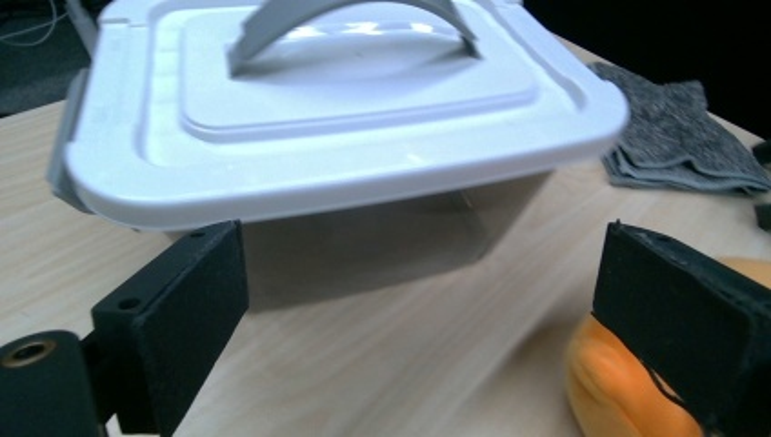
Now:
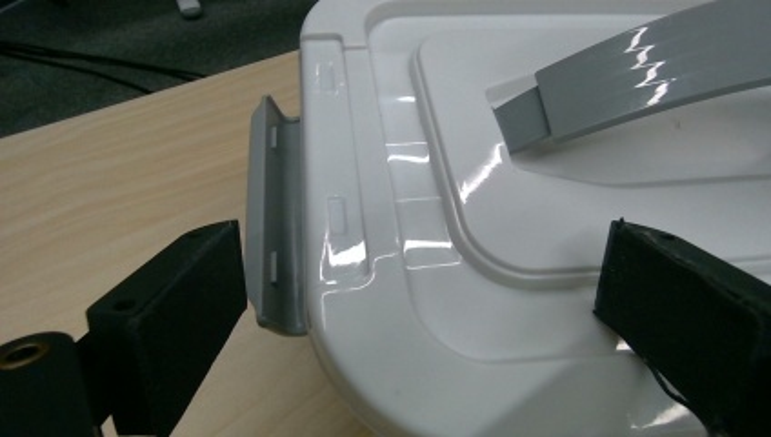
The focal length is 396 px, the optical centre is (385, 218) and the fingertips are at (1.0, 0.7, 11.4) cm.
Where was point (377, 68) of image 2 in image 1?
[157, 38]
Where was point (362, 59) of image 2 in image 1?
[142, 31]
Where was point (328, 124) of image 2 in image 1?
[108, 71]
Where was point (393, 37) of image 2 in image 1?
[173, 22]
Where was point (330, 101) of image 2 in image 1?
[113, 55]
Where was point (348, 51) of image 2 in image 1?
[132, 28]
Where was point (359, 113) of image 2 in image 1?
[133, 64]
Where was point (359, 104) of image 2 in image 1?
[135, 59]
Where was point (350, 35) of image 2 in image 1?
[134, 18]
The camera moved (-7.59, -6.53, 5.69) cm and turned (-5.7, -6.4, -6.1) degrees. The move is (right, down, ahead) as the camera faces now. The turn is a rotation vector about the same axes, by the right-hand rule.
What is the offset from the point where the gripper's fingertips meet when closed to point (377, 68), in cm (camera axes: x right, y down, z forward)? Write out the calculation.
Match in image 1: (157, 38)
Lens distortion: small
Corrected for the turn = (157, 38) rotated by (5.7, 6.4, 6.1) degrees = (224, -22)
Shift in x = 224 - 377 = -153 px
Pixels from centre = 224 - 385 = -161 px
Depth = (focal length * move right - pixels from centre * move ahead) / shift = (396 * (-7.59) - (-161) * 5.69) / (-153) = (-3005.64 - (-916.09)) / (-153) = -2089.55 / (-153) = 13.7 cm
Right of the camera = (x - centre x) * depth / focal length = (377 - 385) * 13.7 / 396 = -0.3 cm
Down from the camera = (y - centre y) * depth / focal length = (68 - 218) * 13.7 / 396 = -5.2 cm
Offset = (right, down, depth) - fingertips = (-0.3, -5.2, 13.7) - (1.0, 0.7, 11.4) = (-1.3, -5.9, 2.3) cm
Would the fingertips close on that exact spot? no
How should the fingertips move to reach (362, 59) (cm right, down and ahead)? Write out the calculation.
Match in image 1: (142, 31)
Lens distortion: small
Corrected for the turn = (142, 31) rotated by (5.7, 6.4, 6.1) degrees = (210, -30)
Shift in x = 210 - 362 = -152 px
Pixels from centre = 210 - 385 = -175 px
Depth = (focal length * move right - pixels from centre * move ahead) / shift = (396 * (-7.59) - (-175) * 5.69) / (-152) = (-3005.64 - (-995.75)) / (-152) = -2009.89 / (-152) = 13.2 cm
Right of the camera = (x - centre x) * depth / focal length = (362 - 385) * 13.2 / 396 = -0.8 cm
Down from the camera = (y - centre y) * depth / focal length = (59 - 218) * 13.2 / 396 = -5.3 cm
Offset = (right, down, depth) - fingertips = (-0.8, -5.3, 13.2) - (1.0, 0.7, 11.4) = (-1.8, -6.0, 1.8) cm
Would the fingertips close on that exact spot? no
